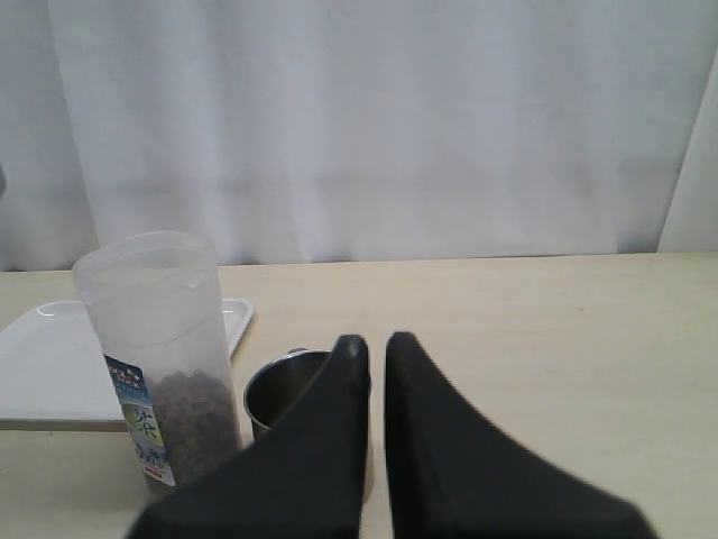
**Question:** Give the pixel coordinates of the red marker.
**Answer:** not in this picture

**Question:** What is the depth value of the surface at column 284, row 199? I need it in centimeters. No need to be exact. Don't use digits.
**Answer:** seventy-one centimetres

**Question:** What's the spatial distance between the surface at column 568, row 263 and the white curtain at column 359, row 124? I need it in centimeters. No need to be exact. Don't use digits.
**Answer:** thirty-one centimetres

